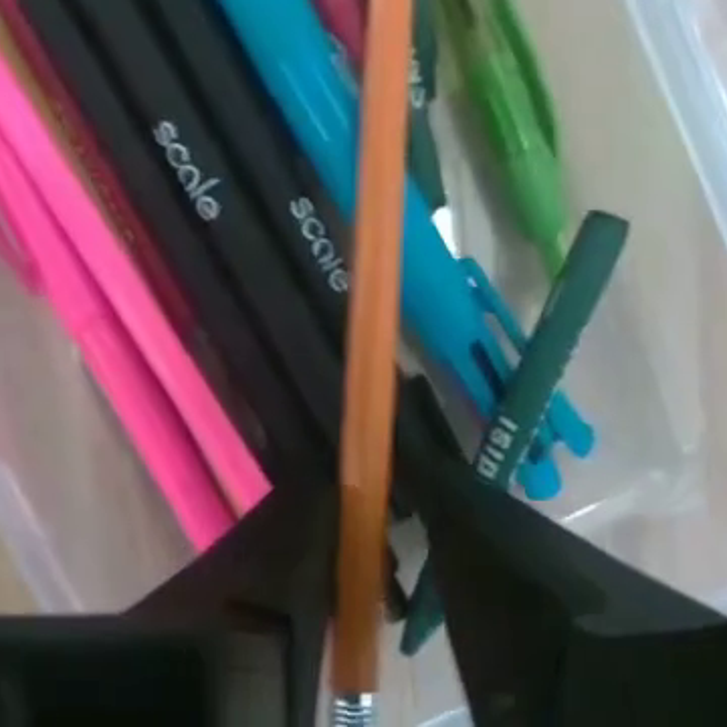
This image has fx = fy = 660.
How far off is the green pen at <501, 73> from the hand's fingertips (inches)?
The fingertips are 3in from the green pen at <501, 73>.
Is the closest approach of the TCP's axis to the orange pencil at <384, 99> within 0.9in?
no
